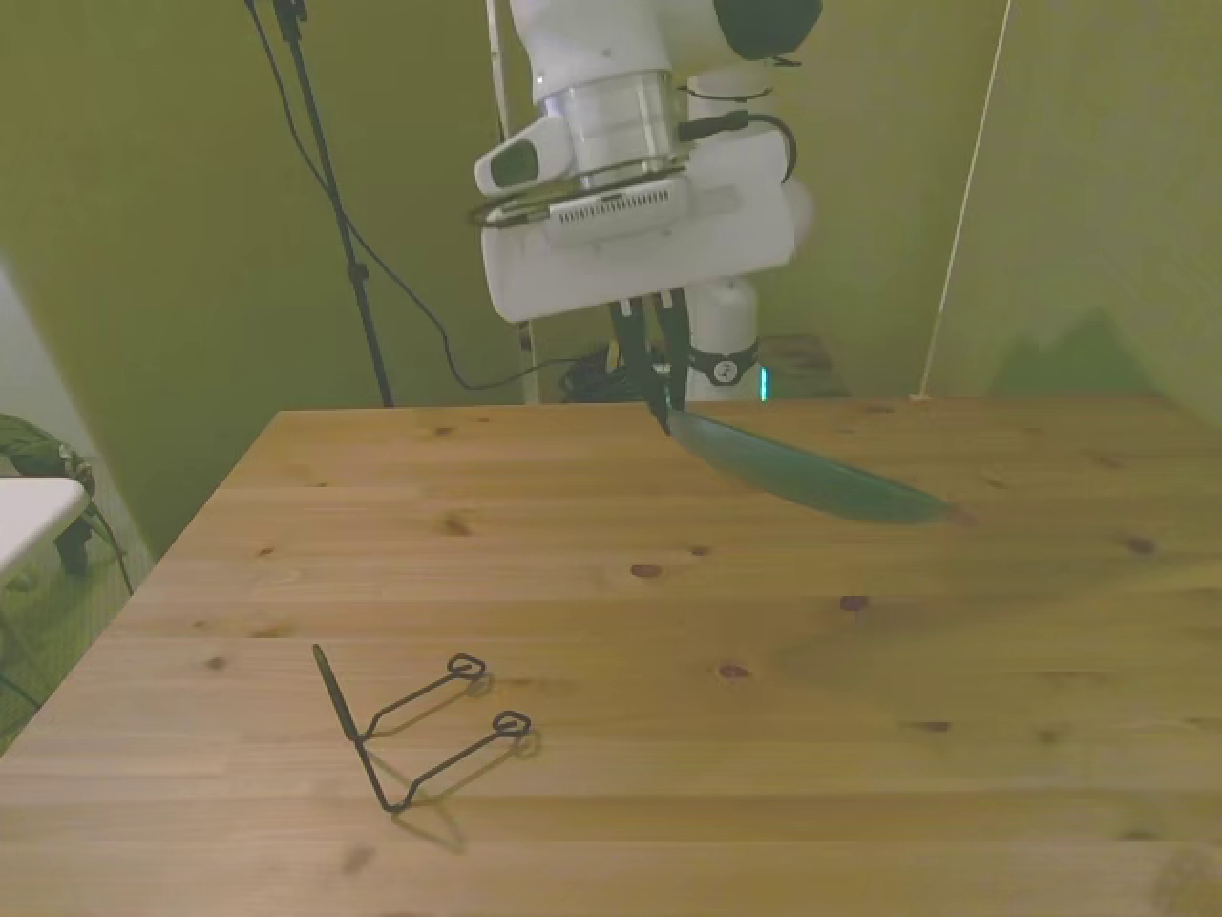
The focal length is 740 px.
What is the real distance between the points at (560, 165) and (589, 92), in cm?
4.2
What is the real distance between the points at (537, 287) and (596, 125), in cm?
10.8
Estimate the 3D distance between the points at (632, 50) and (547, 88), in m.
0.053
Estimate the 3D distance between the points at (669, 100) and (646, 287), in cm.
10.9
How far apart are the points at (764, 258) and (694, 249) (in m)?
0.044
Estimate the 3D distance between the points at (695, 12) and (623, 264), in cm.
15.8
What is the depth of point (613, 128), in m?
0.419
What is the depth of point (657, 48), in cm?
42.5
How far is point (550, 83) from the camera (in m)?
0.422
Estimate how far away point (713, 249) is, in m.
0.460
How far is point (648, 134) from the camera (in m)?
0.425
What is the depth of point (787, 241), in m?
0.453
